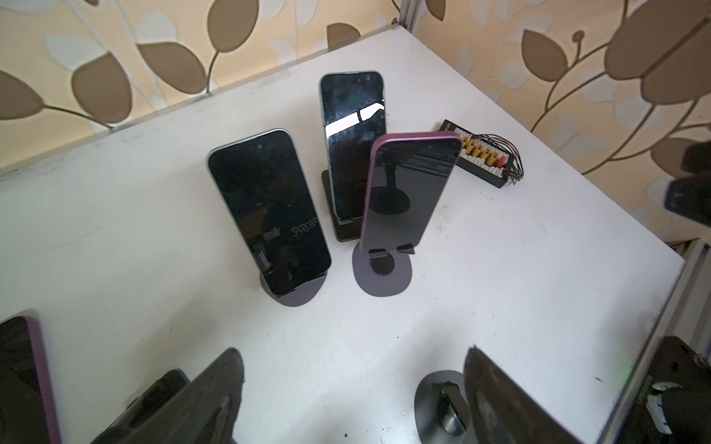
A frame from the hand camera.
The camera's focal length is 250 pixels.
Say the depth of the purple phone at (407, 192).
around 221 mm
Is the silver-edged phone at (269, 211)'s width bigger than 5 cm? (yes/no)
yes
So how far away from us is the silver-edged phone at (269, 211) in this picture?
around 225 mm
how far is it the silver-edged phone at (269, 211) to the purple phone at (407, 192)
around 126 mm
